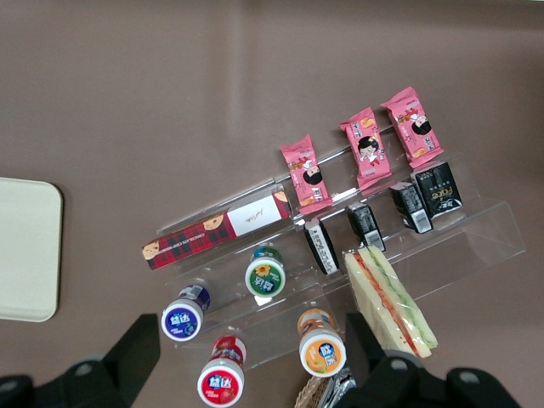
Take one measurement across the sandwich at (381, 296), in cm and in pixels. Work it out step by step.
Real size ≈ 14.3 cm
Endpoints: (354, 251), (417, 356)
Size in pixels = √((417 - 354)² + (356 - 251)²) = 122 px
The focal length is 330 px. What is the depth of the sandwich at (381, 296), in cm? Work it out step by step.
Depth = focal length · real size / size in pixels = 330 · 14.3 / 122 = 38.7 cm
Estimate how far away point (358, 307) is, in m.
0.46
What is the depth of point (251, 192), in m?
0.60
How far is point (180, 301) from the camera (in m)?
0.46
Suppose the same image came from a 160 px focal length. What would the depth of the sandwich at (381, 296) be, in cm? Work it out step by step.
Depth = focal length · real size / size in pixels = 160 · 14.3 / 122 = 18.8 cm
